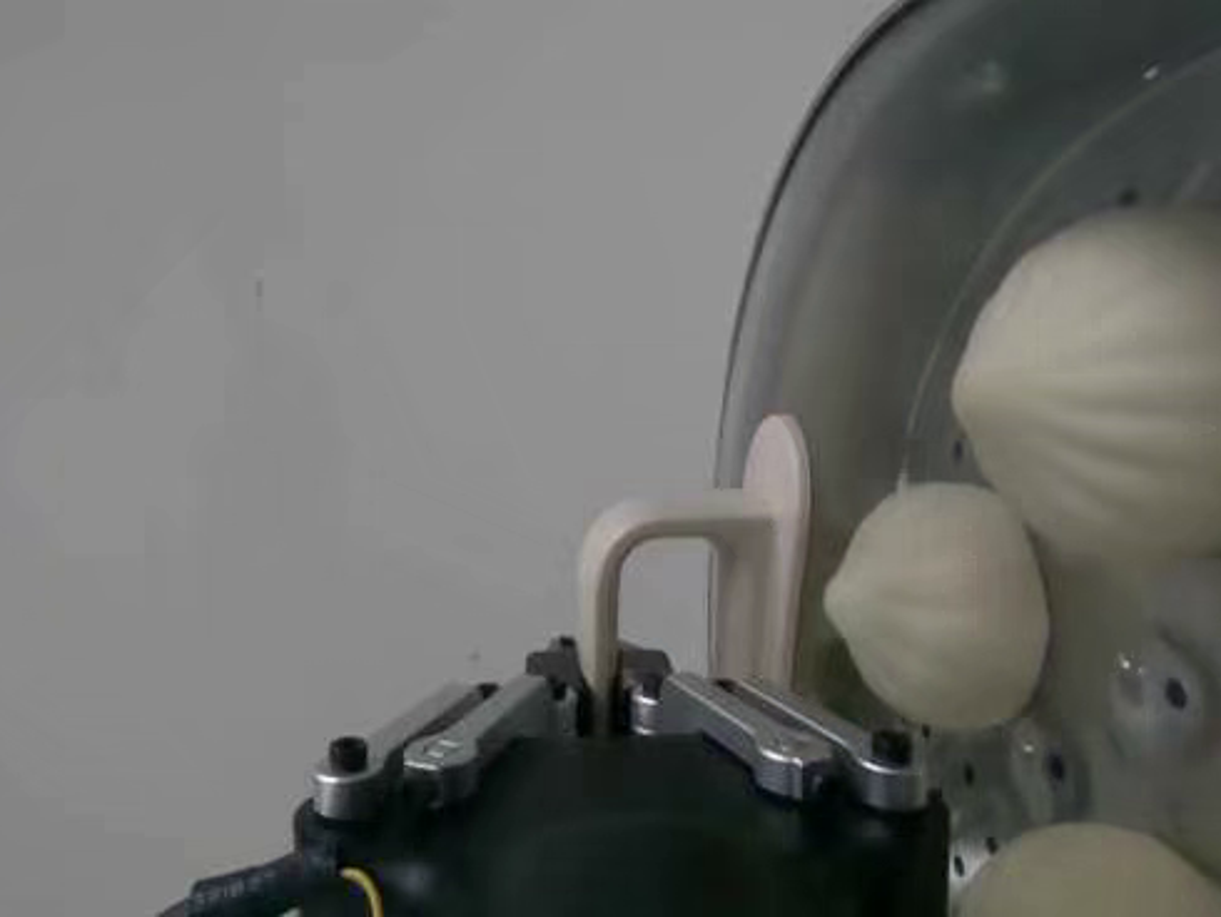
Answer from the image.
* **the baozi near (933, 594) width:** 6.0 centimetres.
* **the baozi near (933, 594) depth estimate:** 24.0 centimetres.
